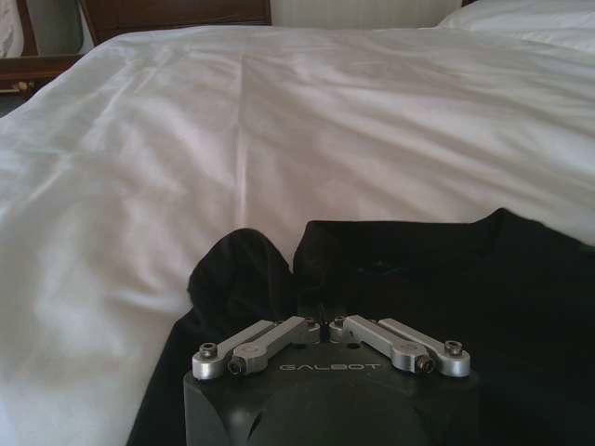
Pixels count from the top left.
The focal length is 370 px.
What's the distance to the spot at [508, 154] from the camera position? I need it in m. approximately 0.385 m
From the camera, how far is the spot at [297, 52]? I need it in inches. approximately 30.2 in
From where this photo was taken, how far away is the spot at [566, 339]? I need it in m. approximately 0.199 m
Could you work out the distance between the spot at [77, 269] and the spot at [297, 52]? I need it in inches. approximately 26.3 in
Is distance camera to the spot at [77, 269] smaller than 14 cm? no
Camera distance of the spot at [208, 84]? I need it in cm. approximately 58.8 cm
